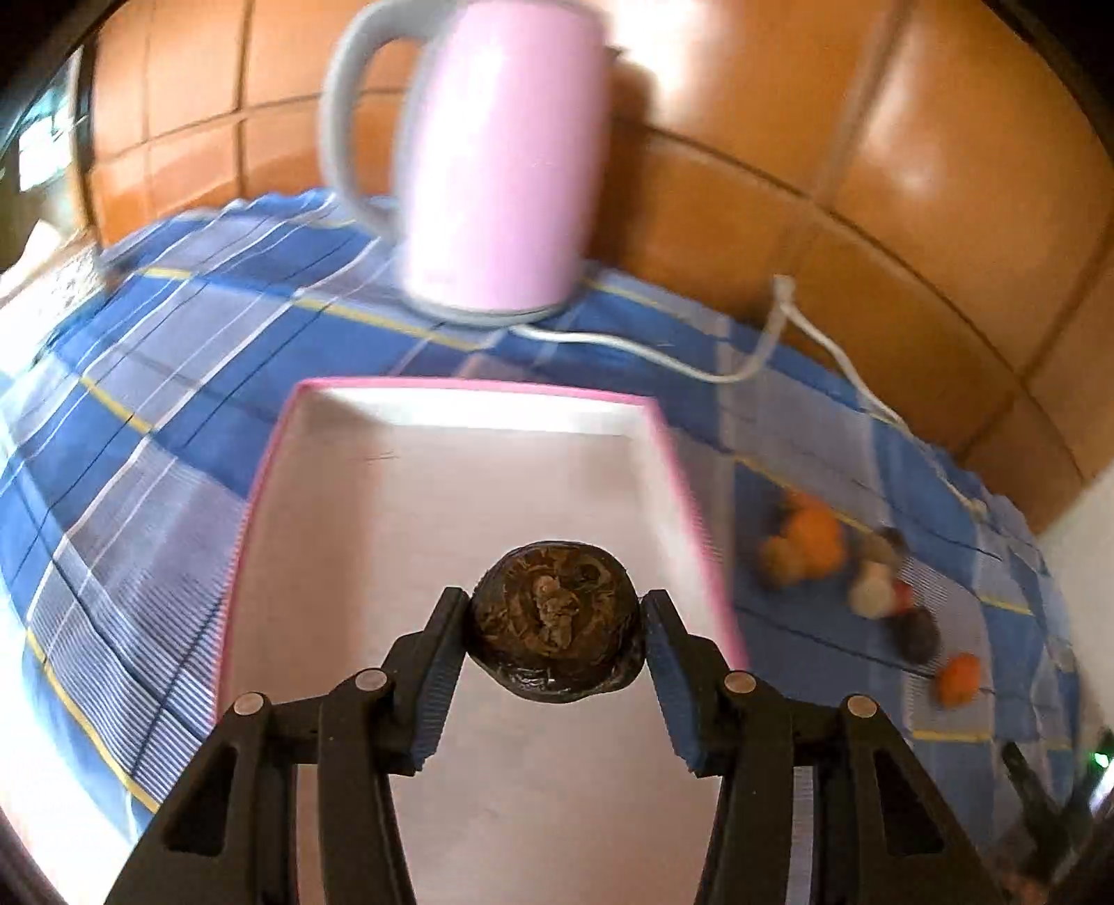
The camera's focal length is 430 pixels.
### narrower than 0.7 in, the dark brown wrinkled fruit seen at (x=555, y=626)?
No.

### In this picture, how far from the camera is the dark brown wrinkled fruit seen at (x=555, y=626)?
Looks like 3.6 in.

